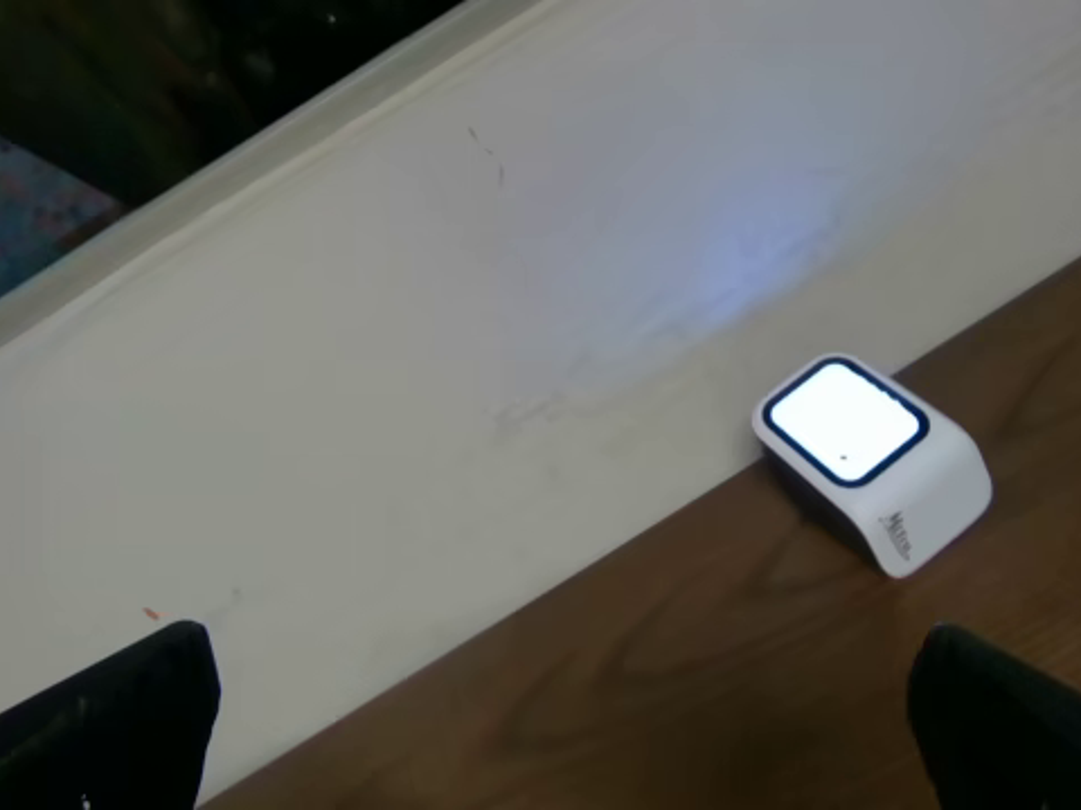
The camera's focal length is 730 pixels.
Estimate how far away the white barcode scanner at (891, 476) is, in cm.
43.8
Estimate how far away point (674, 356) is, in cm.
51.6
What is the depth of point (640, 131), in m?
0.441
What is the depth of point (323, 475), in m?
0.484
